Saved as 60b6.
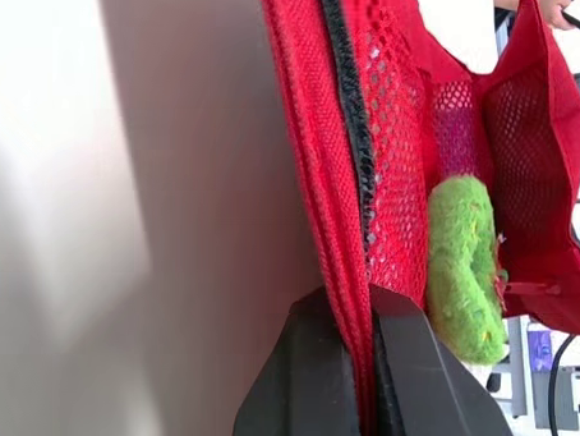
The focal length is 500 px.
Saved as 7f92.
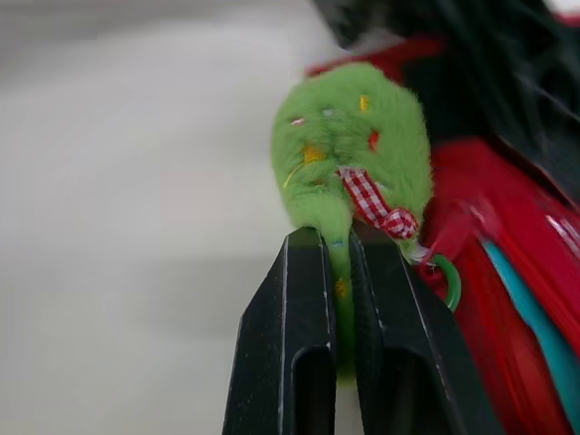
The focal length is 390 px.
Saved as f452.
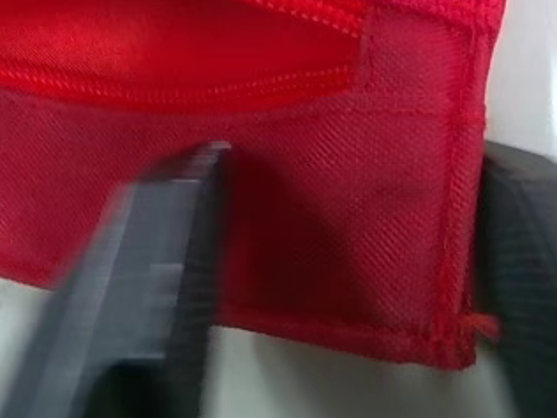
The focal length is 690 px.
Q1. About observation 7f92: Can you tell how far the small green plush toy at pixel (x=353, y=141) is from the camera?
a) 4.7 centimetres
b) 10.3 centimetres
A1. b

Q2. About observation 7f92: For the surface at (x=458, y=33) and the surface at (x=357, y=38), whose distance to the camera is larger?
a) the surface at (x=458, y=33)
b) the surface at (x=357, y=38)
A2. b

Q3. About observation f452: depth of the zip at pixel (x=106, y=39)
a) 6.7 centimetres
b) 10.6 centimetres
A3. b

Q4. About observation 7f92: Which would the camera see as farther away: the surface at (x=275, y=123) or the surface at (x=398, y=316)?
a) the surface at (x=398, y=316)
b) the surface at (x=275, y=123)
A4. b

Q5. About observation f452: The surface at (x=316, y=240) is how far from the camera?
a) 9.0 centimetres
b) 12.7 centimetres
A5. a

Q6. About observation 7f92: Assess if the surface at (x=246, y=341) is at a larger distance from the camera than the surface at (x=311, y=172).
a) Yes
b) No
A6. b

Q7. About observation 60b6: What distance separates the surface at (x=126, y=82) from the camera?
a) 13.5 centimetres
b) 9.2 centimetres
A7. b

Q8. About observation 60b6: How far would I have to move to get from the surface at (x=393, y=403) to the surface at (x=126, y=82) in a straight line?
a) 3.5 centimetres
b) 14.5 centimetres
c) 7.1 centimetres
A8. c

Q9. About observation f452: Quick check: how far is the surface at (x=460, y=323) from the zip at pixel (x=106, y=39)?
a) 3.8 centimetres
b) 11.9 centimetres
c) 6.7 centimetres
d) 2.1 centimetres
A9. c

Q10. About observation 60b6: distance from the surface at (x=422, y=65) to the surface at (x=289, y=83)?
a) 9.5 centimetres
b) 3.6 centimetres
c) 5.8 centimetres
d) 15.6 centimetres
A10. d

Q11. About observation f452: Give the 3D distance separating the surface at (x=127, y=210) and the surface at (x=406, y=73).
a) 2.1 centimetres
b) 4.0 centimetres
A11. b

